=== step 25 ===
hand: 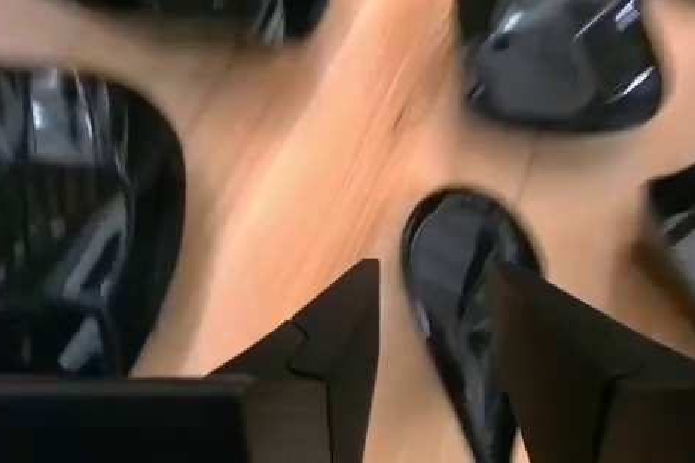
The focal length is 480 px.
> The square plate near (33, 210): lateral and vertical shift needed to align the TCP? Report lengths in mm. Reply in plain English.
Translate 104 mm left and 10 mm up.
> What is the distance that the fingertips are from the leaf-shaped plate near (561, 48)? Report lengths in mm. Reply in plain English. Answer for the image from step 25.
The fingertips are 122 mm from the leaf-shaped plate near (561, 48).
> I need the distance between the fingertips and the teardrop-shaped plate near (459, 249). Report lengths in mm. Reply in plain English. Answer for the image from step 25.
Distance is 46 mm.
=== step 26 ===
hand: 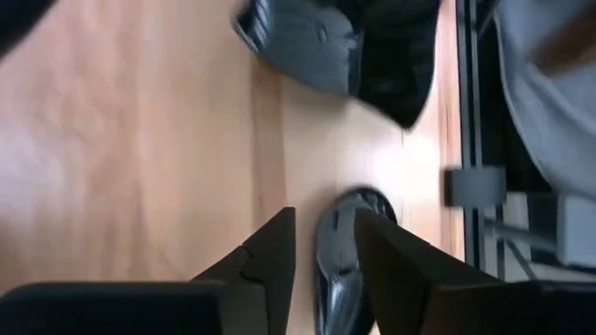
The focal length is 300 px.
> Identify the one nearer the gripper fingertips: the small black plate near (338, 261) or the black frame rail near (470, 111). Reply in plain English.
closer: the small black plate
